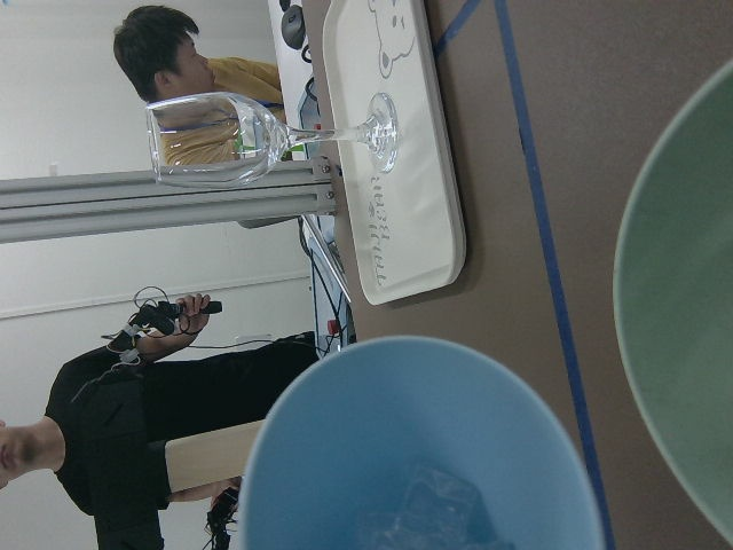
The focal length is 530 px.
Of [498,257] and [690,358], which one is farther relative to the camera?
[498,257]

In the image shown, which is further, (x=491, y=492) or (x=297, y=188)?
(x=297, y=188)

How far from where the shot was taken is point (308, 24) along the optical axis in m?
0.675

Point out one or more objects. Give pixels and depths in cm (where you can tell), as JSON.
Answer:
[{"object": "cup", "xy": [424, 457], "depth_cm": 17.6}, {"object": "ice", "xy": [431, 515]}]

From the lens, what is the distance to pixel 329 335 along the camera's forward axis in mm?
1076

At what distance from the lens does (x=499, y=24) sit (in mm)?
297

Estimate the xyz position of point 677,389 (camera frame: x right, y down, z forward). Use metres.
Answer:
(0.095, 0.034, 0.163)

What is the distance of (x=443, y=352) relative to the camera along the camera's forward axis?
15.7cm

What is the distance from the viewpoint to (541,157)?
0.915 feet

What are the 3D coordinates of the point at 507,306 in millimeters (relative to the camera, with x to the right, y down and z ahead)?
(87, 17, 328)

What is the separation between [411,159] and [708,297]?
0.289m

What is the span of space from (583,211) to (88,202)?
514 millimetres

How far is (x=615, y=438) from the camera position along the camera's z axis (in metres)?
0.255

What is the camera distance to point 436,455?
174 millimetres

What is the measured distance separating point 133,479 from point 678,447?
1.146 metres

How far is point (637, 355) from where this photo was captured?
16.5 centimetres

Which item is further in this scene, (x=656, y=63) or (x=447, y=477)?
(x=656, y=63)

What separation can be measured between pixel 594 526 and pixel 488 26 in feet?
0.897
